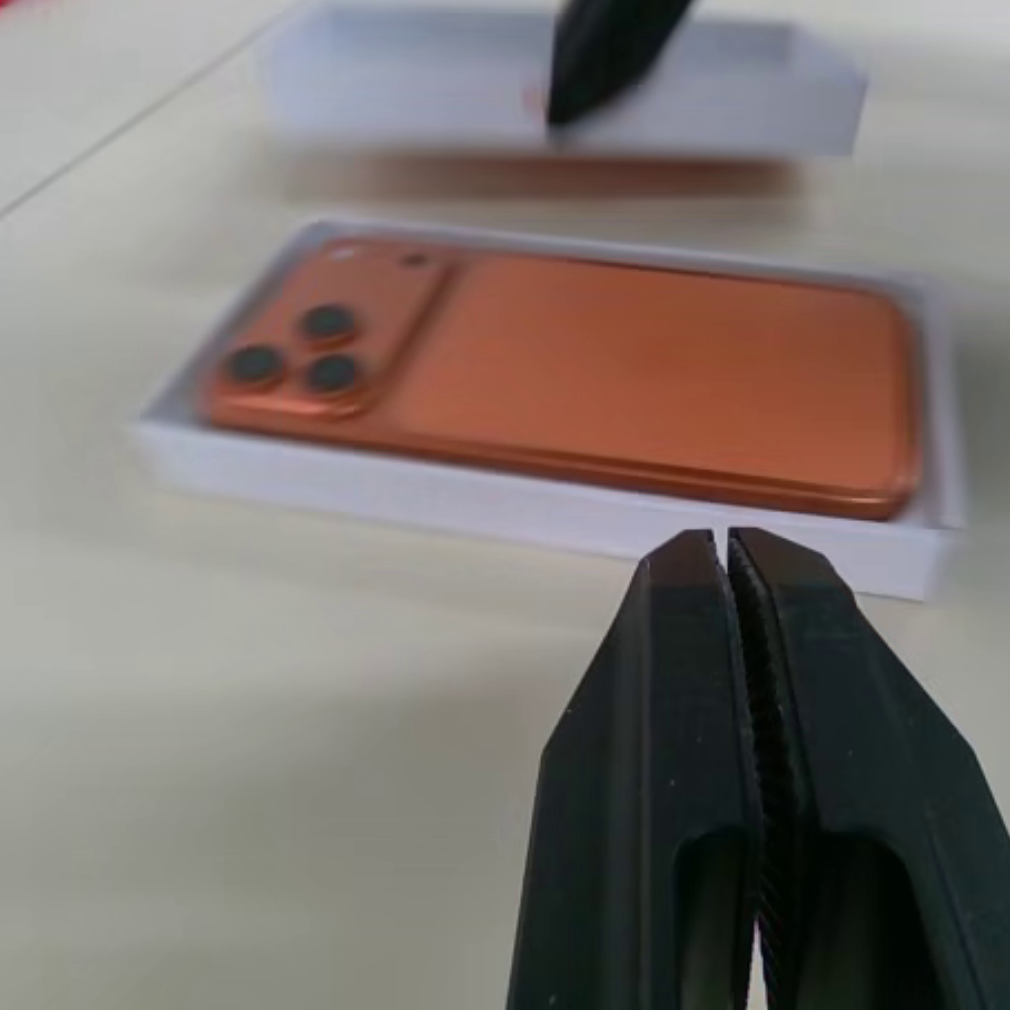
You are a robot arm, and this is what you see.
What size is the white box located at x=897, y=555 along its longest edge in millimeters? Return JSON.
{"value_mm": 179}
